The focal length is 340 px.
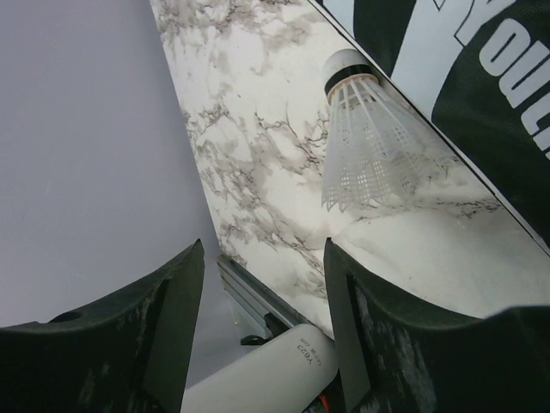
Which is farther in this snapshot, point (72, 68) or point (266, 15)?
point (72, 68)

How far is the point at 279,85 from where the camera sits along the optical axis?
0.850 ft

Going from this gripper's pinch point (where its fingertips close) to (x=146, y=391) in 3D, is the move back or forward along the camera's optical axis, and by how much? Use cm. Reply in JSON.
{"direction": "back", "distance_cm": 6.6}

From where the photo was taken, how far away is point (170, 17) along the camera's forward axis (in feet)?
1.362

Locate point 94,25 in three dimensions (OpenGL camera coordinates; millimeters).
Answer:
(-256, 255, -465)

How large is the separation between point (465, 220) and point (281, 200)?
0.602 feet

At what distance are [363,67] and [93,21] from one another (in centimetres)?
46.3

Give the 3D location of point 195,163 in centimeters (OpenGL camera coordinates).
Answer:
(-13.8, 7.5, -56.8)

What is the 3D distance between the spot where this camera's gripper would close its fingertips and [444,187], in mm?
94

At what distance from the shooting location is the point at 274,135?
11.48 inches

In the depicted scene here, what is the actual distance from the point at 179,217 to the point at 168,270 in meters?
0.485

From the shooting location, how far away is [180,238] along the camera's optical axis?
1.928 feet

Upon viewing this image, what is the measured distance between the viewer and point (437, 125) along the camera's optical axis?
5.15 inches

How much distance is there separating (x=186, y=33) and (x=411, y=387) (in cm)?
42.0

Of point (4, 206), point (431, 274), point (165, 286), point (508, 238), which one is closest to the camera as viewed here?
point (165, 286)

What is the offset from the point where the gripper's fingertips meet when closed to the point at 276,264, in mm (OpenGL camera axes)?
(5, -45, -242)

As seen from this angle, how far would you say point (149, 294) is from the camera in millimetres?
91

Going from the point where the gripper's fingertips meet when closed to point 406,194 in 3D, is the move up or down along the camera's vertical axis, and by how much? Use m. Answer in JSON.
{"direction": "up", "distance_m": 0.027}

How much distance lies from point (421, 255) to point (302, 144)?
120 millimetres

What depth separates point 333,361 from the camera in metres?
0.330

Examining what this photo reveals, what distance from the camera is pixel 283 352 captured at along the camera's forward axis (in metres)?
0.309

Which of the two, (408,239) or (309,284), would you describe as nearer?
(408,239)

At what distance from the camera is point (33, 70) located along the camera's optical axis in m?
0.444

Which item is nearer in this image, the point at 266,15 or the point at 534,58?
the point at 534,58

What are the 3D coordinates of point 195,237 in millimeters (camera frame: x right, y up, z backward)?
(-146, -53, -601)

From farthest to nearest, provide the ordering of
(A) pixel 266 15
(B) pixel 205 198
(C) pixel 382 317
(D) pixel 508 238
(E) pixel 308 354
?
(B) pixel 205 198 > (E) pixel 308 354 > (A) pixel 266 15 > (D) pixel 508 238 > (C) pixel 382 317

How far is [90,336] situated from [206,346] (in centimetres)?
66.1
